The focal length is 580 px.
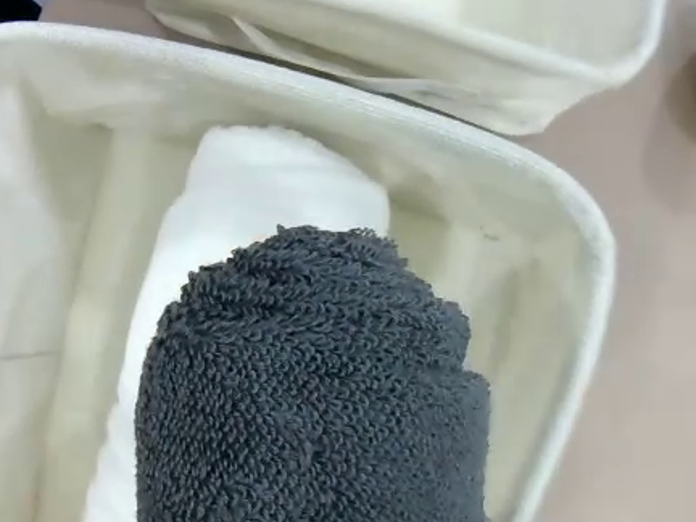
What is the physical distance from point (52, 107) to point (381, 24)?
5.06 inches

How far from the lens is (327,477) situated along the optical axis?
88mm

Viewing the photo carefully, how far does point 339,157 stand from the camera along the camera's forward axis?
225 mm

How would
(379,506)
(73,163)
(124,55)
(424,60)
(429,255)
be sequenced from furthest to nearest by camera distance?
(429,255)
(73,163)
(424,60)
(124,55)
(379,506)

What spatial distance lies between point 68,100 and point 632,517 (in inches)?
14.34

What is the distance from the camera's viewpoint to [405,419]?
0.10 metres

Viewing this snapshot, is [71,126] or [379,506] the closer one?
[379,506]

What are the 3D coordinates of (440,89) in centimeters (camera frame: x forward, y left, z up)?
(24.1, -4.0, 7.3)

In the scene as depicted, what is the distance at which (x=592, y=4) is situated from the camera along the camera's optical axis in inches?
9.47

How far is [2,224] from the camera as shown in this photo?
20.1 cm

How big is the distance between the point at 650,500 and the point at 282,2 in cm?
32.5

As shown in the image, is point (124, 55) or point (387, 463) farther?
point (124, 55)

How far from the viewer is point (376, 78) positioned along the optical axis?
0.24 meters

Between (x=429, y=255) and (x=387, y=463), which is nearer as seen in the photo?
(x=387, y=463)

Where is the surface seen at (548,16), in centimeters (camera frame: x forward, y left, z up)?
(27.9, -10.7, 12.9)

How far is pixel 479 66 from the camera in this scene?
0.639 ft

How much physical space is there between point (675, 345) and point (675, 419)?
0.04m

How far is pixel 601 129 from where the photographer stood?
290mm

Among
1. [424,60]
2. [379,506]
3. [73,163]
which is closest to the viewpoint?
[379,506]

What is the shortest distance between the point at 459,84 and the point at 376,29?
50mm

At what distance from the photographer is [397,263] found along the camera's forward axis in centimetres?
11.4

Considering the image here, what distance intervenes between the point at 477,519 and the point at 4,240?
0.20 meters

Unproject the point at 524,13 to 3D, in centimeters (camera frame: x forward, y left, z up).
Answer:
(28.1, -9.4, 13.1)
